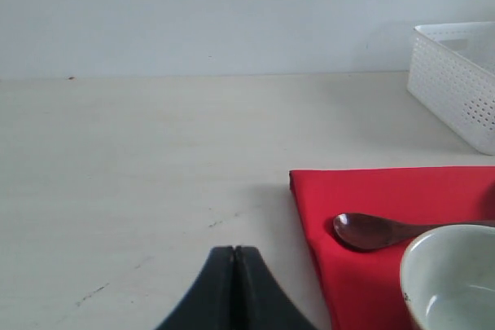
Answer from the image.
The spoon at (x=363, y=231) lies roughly 258 mm from the fingertips.
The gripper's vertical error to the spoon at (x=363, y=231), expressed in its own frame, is 103 mm down.
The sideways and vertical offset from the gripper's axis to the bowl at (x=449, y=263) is 153 mm to the right and 94 mm down.
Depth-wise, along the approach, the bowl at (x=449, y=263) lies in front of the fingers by 148 mm.
